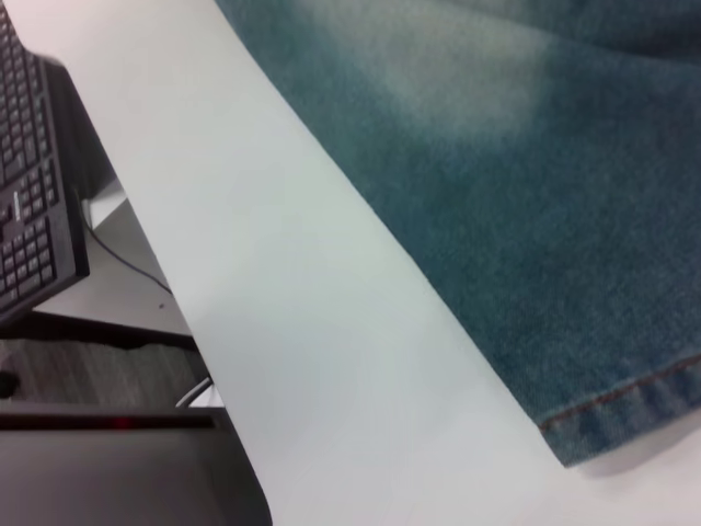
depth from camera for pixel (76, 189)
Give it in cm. 66.3 cm.
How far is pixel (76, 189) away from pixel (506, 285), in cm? 54.3 cm.
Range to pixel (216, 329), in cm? 31.2 cm.
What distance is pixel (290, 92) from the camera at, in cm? 31.6 cm.
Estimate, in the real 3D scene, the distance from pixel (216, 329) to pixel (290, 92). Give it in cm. 11.7 cm.
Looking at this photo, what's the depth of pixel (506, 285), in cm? 24.2 cm.
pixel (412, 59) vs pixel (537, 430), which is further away Pixel (412, 59).
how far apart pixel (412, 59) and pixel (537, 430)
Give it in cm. 15.9 cm.
